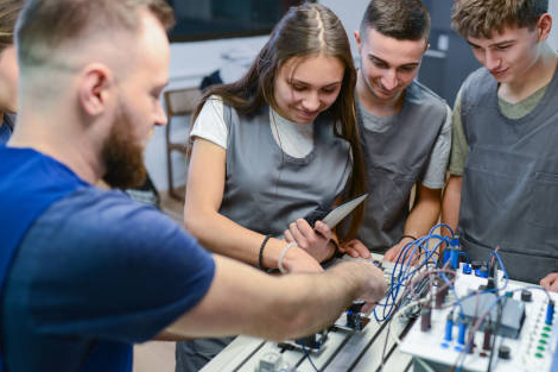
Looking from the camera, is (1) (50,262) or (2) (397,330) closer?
(1) (50,262)

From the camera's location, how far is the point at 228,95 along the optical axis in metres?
1.55

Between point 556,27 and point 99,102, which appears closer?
point 99,102

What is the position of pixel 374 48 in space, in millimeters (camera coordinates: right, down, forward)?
(253, -364, 1578)

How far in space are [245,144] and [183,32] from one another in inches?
131

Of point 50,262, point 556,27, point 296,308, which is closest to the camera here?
point 50,262

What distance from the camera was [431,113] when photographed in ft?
5.66

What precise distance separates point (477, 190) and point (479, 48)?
1.35 feet

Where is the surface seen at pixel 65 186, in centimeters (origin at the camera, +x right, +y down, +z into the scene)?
(-29, 0, 82)

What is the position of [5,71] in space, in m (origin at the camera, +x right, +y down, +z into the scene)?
(-0.63, -0.26, 1.38)

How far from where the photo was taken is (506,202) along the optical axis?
1.68m

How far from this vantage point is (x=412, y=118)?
1.72 metres

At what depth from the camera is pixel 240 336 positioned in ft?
4.04

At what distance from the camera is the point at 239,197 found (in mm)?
1526

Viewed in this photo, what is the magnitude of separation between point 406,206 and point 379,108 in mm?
310

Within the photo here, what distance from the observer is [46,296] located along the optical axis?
2.43 ft

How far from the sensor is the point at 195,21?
16.9 ft

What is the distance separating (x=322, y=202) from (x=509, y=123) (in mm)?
579

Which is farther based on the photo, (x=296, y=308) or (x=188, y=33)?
(x=188, y=33)

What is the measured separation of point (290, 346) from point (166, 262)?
48cm

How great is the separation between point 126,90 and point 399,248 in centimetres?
100

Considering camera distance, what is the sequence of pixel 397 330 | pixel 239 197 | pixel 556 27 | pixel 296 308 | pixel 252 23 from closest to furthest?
pixel 296 308 < pixel 397 330 < pixel 239 197 < pixel 556 27 < pixel 252 23

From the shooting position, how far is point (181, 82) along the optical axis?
4.47 m
